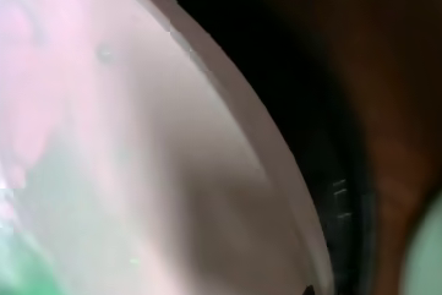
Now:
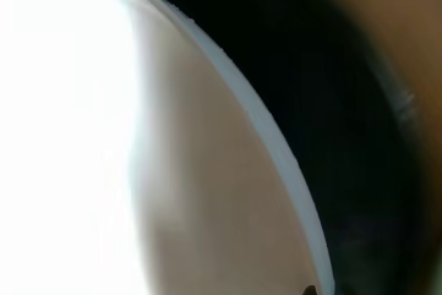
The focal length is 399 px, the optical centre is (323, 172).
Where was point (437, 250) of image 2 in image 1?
[401, 234]
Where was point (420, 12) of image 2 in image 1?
out of view
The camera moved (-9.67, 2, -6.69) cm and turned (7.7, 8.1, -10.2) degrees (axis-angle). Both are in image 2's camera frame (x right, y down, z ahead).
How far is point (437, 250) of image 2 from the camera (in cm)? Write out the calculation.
Match in image 1: (401, 234)
Lens distortion: small
Corrected for the turn = (401, 234) rotated by (-7.7, -8.1, 10.2) degrees = (328, 297)
Parallax in x = 328 − 437 = -109 px
Pixels from centre = 328 − 323 = 5 px
Depth = (focal length × move right − pixels from centre × move ahead) ÷ parallax = (399 × (-9.67) − 5 × (-6.69)) ÷ (-109) = (-3858.33 − (-33.45)) ÷ (-109) = -3824.88 ÷ (-109) = 35.1 cm
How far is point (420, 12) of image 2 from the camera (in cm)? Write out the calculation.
Match in image 1: out of view, so can't triangulate
Depth ≈ 35.4 cm
